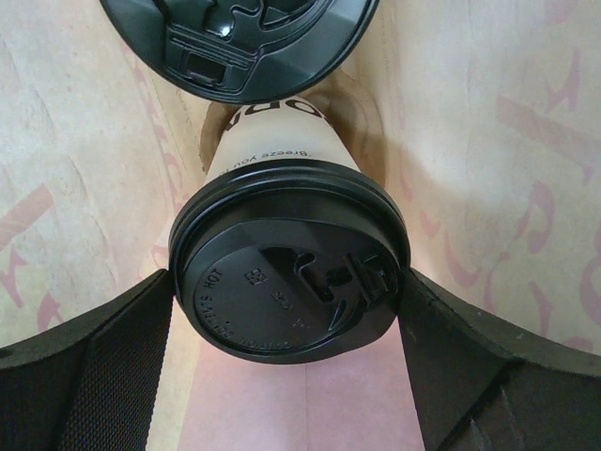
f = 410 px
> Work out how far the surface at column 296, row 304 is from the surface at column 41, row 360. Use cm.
7.8 cm
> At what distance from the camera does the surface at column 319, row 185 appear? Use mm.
123 mm, roughly.
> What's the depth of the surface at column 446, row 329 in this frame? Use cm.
Close to 10.4 cm.
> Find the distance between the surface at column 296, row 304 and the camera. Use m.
I'd say 0.132 m.
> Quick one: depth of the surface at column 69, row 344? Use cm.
Close to 7.8 cm.
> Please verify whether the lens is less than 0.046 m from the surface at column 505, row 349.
Nope.
